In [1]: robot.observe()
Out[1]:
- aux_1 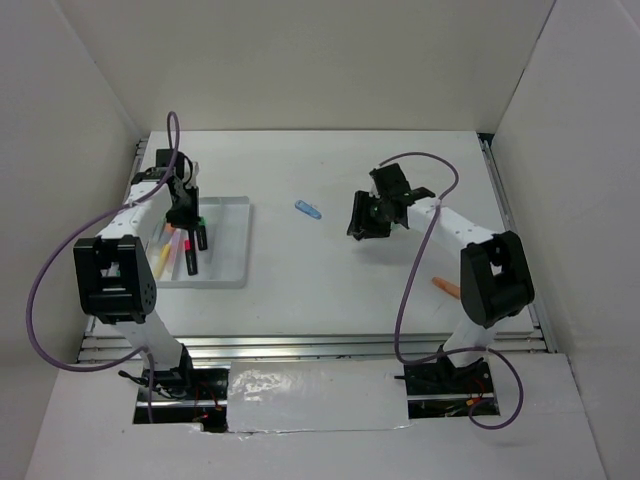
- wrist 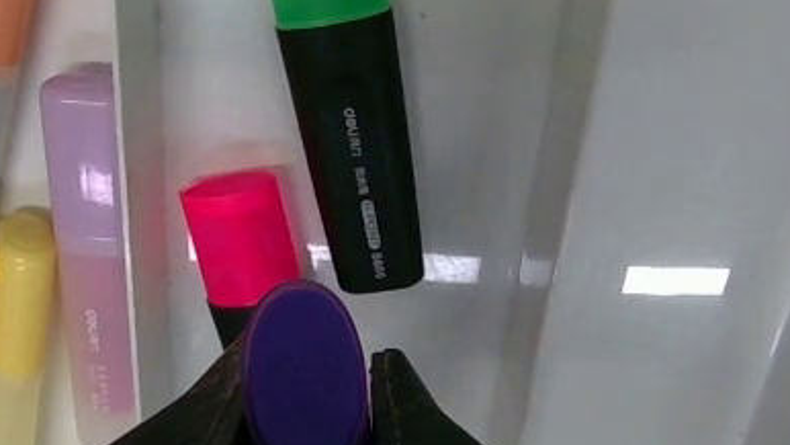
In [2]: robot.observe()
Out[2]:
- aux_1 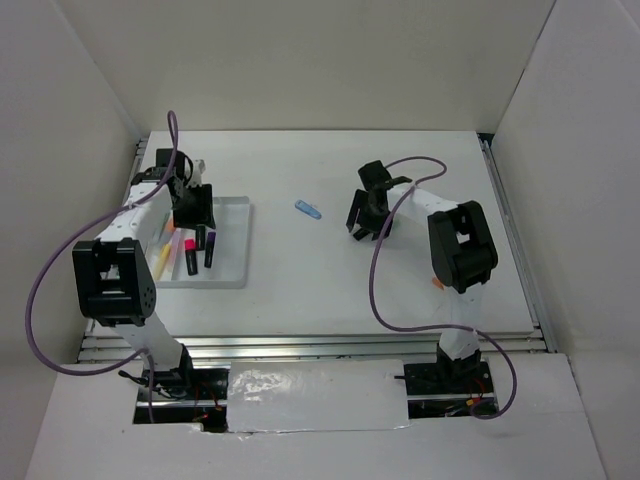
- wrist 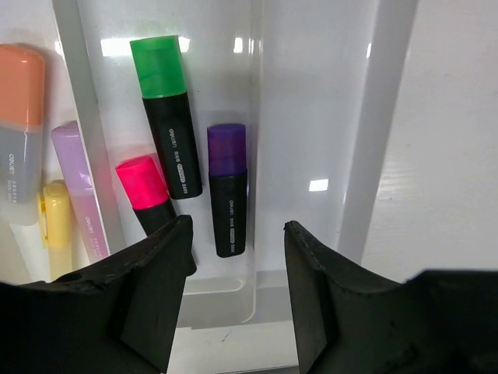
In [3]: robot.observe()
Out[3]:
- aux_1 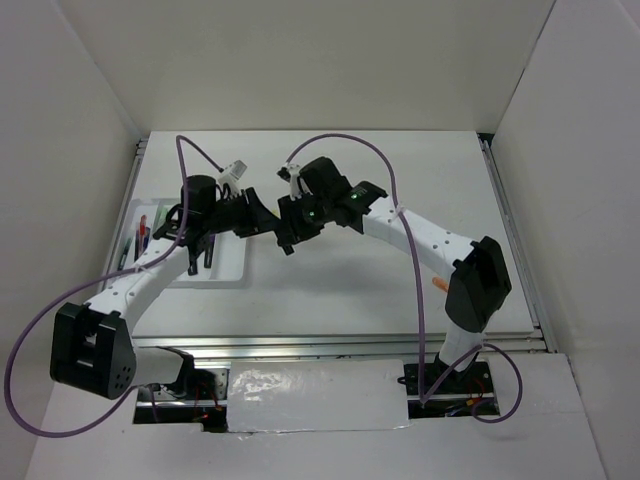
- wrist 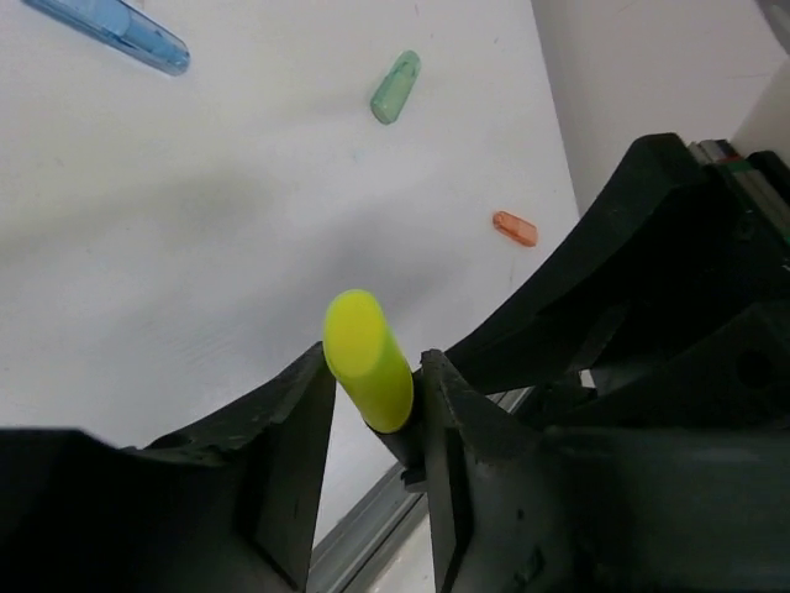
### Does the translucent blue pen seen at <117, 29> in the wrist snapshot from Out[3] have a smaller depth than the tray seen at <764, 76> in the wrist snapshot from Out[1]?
no

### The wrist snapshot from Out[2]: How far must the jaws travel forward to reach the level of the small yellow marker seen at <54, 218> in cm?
approximately 3.1 centimetres

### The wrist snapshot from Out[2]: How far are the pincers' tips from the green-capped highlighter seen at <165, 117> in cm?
approximately 8.5 centimetres

